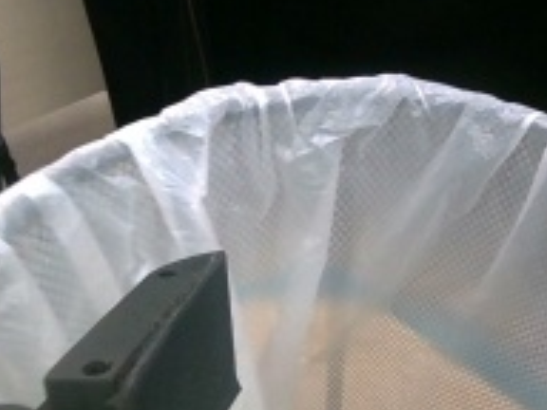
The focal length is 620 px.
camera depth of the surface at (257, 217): 252 millimeters
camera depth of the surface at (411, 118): 250 millimeters
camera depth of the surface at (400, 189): 257 millimeters
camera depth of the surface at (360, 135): 252 millimeters
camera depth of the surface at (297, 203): 256 millimeters
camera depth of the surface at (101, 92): 1917 millimeters
